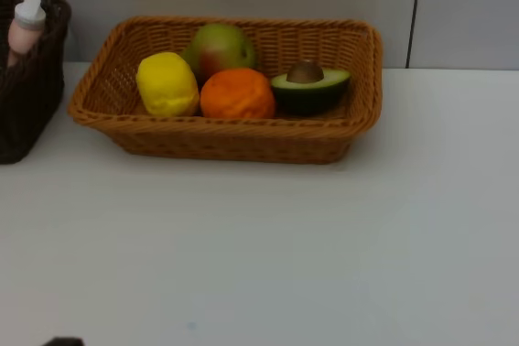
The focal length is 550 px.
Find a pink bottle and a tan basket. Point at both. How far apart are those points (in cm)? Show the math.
Pink bottle: at (25, 27), depth ≈ 55.4 cm
Tan basket: at (230, 141), depth ≈ 53.0 cm
Gap across the image ≈ 23.6 cm
Depth gap = 55.4 − 53.0 = 2.4 cm
Distance = √(gap across the image² + depth gap²) = √(23.6² + 2.4²) = 23.7 cm
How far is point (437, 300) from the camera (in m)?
0.45
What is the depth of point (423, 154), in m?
0.57
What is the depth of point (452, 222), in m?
0.50
